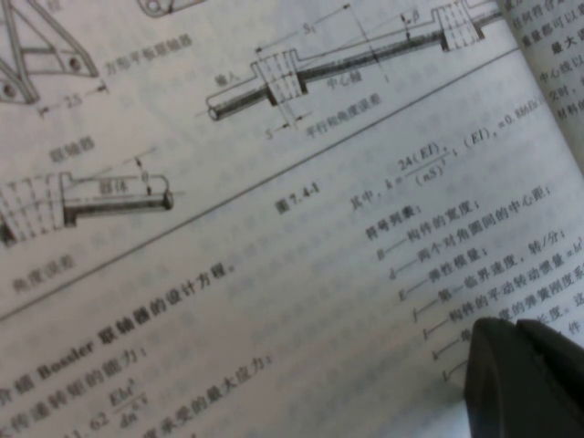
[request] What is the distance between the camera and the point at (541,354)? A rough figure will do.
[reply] I'd say 4 inches.
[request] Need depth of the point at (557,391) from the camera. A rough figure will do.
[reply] The point at (557,391) sits about 3 inches away.
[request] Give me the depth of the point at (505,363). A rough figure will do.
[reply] Somewhere near 4 inches.
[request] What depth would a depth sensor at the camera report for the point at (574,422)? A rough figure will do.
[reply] It's 3 inches away.
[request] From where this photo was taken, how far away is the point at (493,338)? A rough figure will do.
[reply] The depth is 4 inches.
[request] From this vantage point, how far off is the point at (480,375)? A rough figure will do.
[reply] That's 4 inches.
